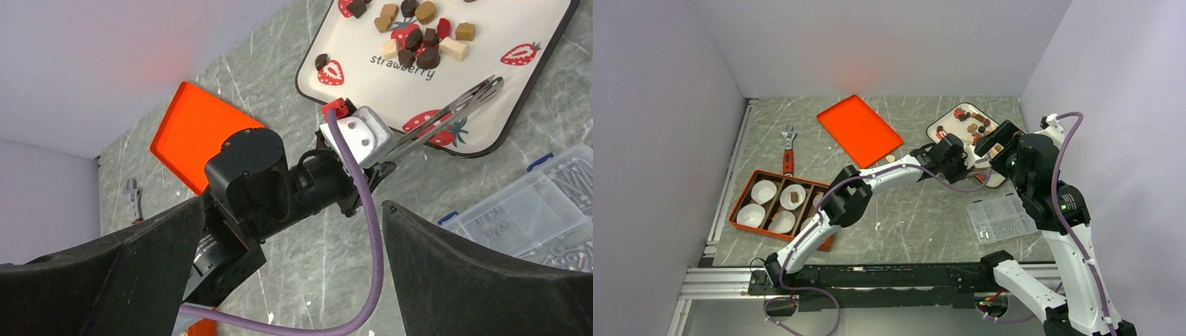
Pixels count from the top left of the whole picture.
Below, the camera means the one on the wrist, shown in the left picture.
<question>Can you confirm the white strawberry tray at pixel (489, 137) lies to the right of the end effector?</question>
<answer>Yep</answer>
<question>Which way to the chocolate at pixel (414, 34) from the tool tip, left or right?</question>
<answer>Should be right.</answer>
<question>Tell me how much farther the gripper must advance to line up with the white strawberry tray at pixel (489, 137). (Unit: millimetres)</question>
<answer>Estimated 205 mm.</answer>
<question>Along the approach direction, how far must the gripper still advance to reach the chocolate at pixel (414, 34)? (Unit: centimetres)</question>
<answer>Around 37.7 cm to go.</answer>
